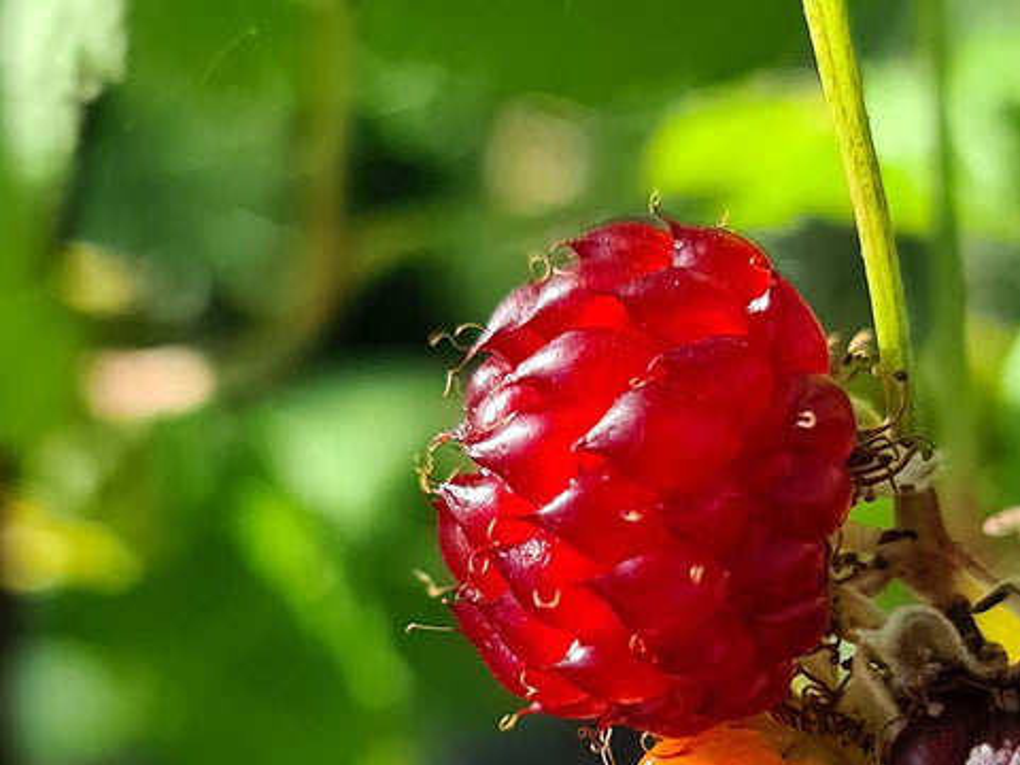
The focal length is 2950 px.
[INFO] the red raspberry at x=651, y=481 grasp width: 1.8 cm.
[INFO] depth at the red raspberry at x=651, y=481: 10.3 cm.
